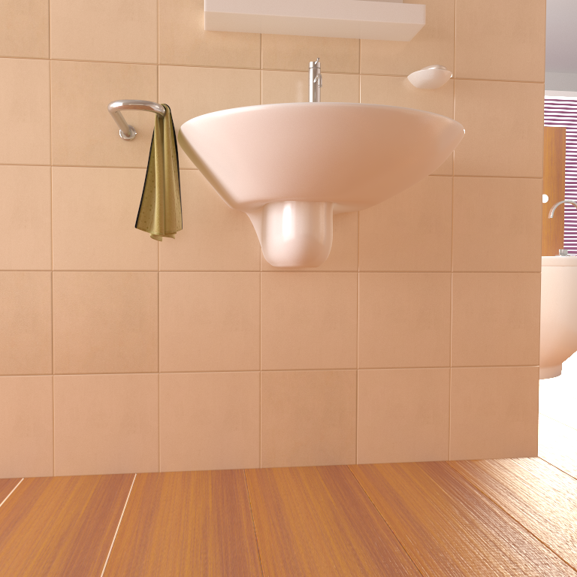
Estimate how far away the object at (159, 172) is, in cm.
157.3
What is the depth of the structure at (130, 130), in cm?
156.5
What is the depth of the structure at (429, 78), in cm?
178.7
